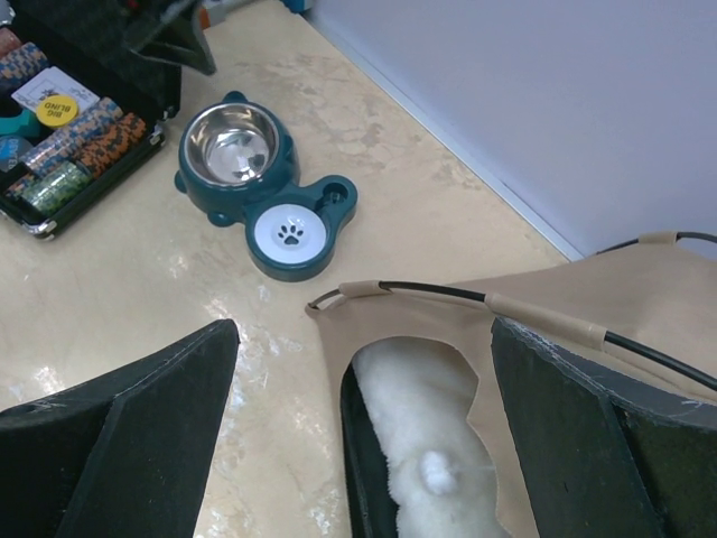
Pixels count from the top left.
[INFO] distance camera to pixel (373, 241): 60.5 cm.
[INFO] deeper object, pixel (648, 34) vs pixel (459, 268): Pixel (459, 268).
[INFO] measured depth of pixel (485, 234): 63.2 cm.
[INFO] pixel (599, 481) depth from viewpoint: 8.0 cm.
[INFO] distance from camera to pixel (504, 42): 54.3 cm.
[INFO] dist pixel (373, 241) to pixel (599, 481): 53.2 cm.
[INFO] distance between pixel (459, 268) and pixel (485, 234): 6.9 cm.
[INFO] Euclidean distance pixel (109, 67) to pixel (648, 34): 65.6 cm.
